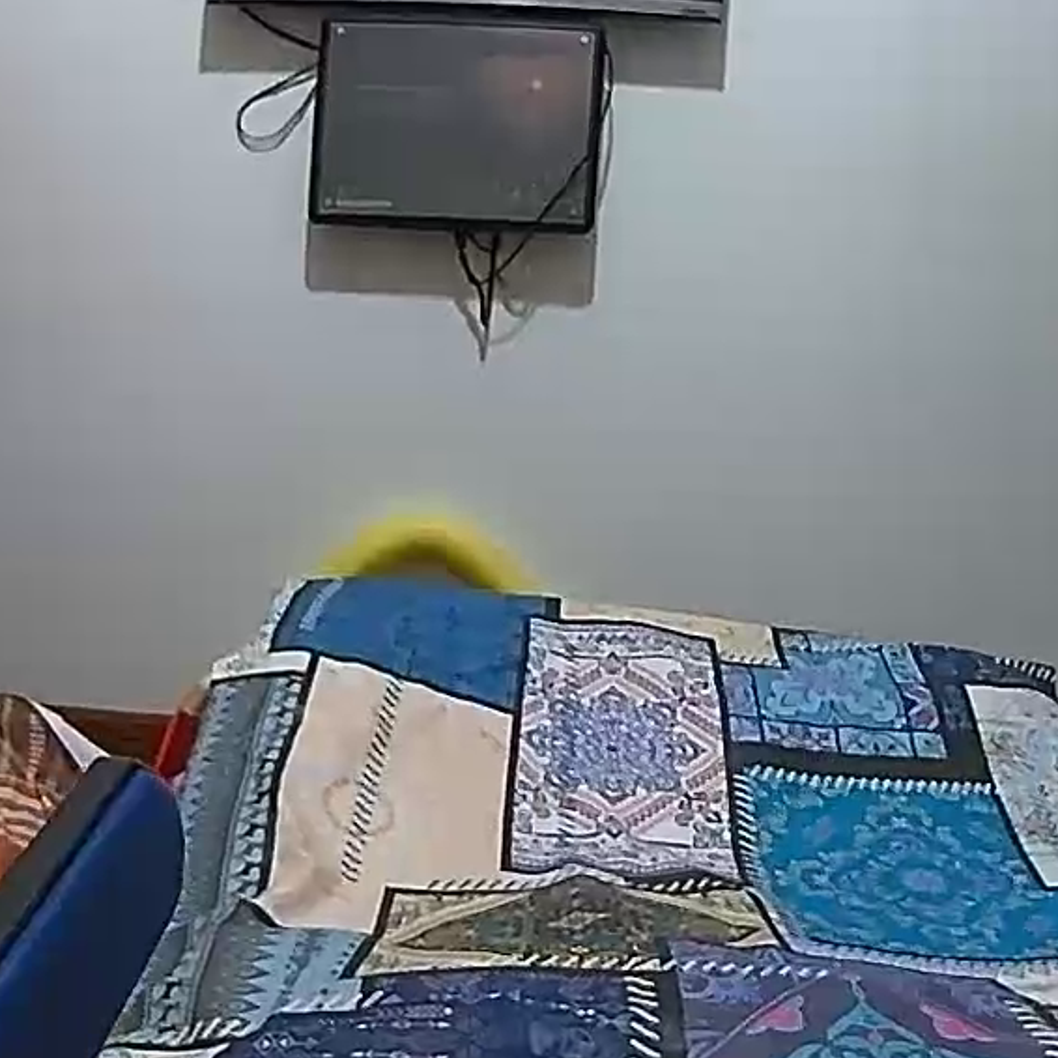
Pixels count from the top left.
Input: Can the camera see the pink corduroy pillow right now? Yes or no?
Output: no
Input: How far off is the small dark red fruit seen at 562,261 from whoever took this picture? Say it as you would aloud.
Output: not visible
